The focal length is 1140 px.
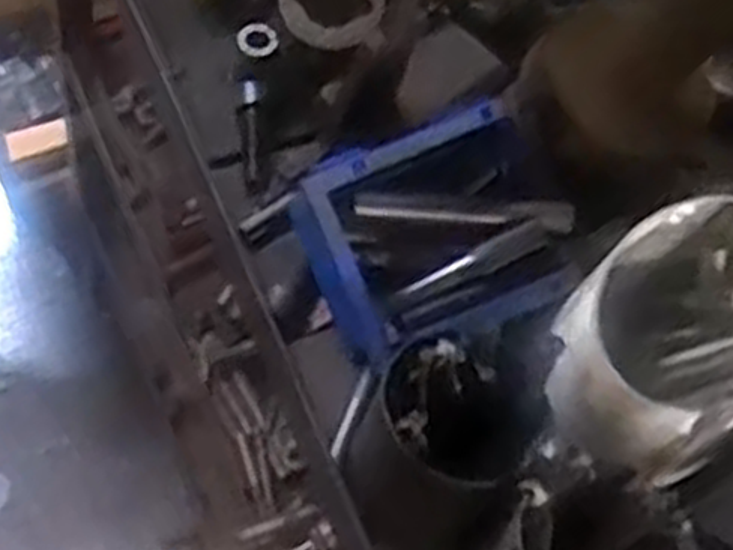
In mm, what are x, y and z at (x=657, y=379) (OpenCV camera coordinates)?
(142, 51, 579)

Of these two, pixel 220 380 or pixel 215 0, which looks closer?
pixel 215 0

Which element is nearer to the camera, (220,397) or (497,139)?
(497,139)

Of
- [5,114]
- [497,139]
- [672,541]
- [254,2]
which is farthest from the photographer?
[5,114]

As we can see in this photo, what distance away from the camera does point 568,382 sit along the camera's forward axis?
0.549 metres

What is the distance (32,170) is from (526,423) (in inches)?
36.27

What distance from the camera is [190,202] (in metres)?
0.953

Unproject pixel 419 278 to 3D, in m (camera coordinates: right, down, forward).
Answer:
(0.028, 0.002, 0.604)

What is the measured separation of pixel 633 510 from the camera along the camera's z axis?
49.6 cm

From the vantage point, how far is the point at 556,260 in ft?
1.984

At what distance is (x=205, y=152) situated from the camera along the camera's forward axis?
2.214 ft

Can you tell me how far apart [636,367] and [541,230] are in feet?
0.274

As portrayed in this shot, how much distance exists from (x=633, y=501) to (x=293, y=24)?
32.8cm

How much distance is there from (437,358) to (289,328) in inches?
5.36

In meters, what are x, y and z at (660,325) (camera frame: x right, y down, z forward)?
(0.148, 0.025, 0.592)

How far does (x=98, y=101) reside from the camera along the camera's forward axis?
98.7 cm

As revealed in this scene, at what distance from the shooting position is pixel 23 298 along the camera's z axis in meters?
1.549

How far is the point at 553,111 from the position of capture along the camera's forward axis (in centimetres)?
62.6

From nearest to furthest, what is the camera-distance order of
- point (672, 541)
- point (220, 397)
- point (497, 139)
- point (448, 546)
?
point (672, 541)
point (448, 546)
point (497, 139)
point (220, 397)

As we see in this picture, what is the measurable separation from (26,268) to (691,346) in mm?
1159

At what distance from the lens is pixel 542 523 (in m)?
0.483

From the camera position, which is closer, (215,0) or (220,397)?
(215,0)

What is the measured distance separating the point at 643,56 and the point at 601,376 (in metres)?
0.174
